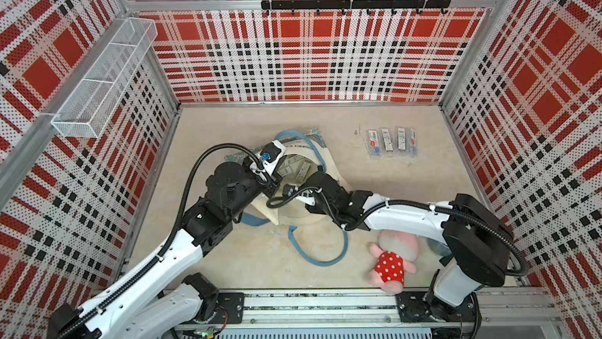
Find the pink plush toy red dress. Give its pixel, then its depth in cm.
(390, 271), 74.9 cm
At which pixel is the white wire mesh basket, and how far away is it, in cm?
(86, 113), 69.4 cm
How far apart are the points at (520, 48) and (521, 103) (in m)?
0.166
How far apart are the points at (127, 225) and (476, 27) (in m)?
1.370
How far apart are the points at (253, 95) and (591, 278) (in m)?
1.187
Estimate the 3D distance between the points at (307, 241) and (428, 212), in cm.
46.0
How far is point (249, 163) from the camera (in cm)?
64.9
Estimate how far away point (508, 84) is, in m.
0.910
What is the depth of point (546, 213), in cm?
77.2
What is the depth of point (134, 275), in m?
0.451
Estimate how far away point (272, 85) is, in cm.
122.9
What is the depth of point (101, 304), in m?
0.416
